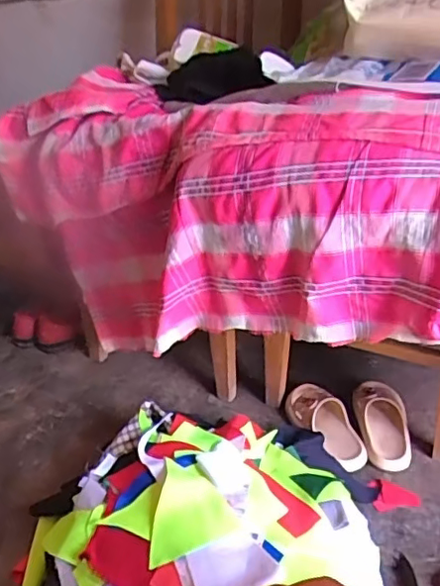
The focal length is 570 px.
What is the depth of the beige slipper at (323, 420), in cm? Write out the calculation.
Edges: (289, 393), (367, 461)
Physical size across the view ≈ 20.7 cm
Apparent size = √((367 - 289)² + (461 - 393)²) = 103 px
Distance from the camera = focal length · physical size / apparent size = 570 · 20.7 / 103 = 114.6 cm
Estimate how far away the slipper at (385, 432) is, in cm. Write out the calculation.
Edges: (371, 381), (399, 472)
Physical size across the view ≈ 19.1 cm
Apparent size = √((399 - 371)² + (472 - 381)²) = 95 px
Distance from the camera = focal length · physical size / apparent size = 570 · 19.1 / 95 = 114.6 cm
